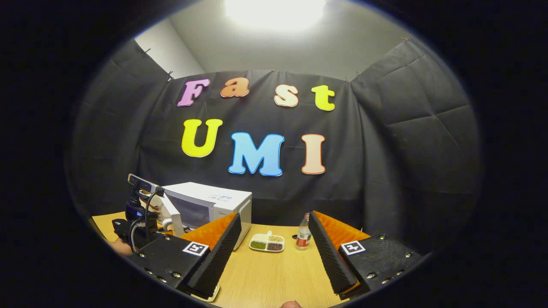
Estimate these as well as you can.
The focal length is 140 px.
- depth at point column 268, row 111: 91.6cm.
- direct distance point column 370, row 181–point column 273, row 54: 249.9cm.
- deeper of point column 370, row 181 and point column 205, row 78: Point column 205, row 78.
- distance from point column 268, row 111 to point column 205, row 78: 78.5cm.
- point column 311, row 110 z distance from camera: 91.7cm.
